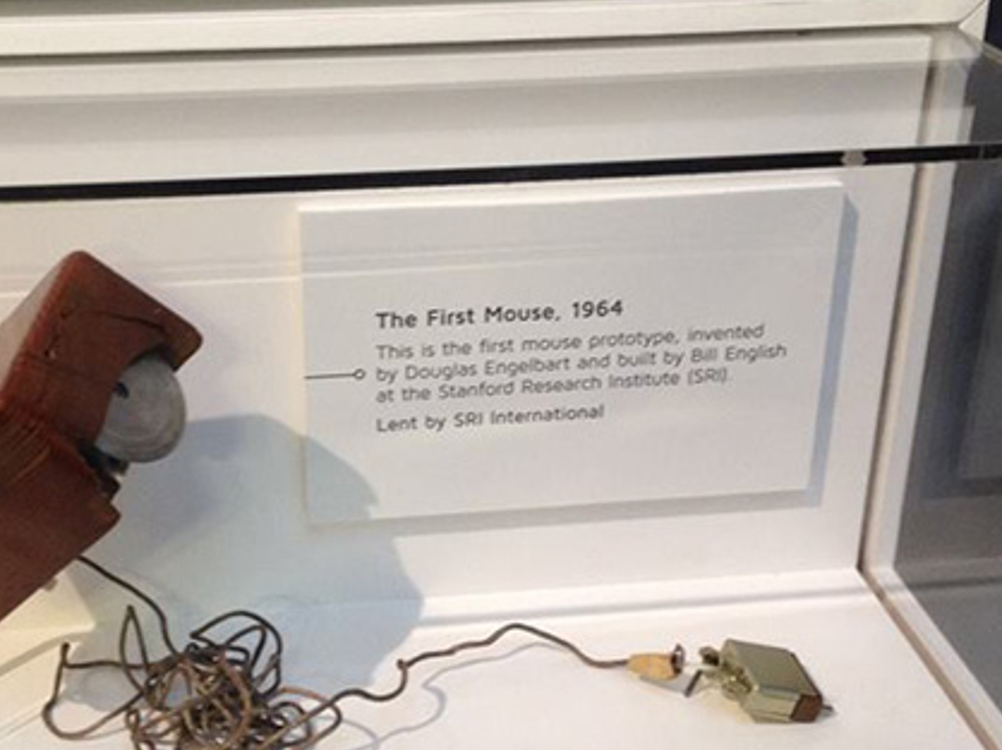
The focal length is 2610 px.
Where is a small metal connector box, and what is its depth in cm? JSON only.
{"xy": [768, 681], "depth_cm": 77.9}
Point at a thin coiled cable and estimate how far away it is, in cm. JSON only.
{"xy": [233, 691], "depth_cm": 77.5}
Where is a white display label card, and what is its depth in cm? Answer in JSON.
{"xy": [564, 348], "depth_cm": 78.5}
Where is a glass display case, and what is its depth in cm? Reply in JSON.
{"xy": [370, 425], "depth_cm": 78.9}
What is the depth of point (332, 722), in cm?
77.9
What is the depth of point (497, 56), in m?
0.754
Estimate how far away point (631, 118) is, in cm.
75.8
